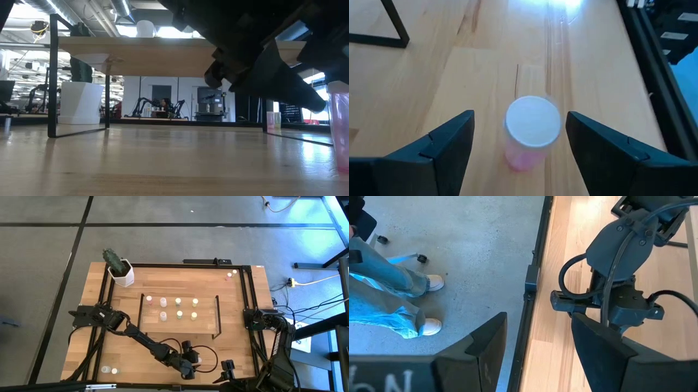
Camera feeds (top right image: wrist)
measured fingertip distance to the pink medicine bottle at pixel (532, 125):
1.5 centimeters
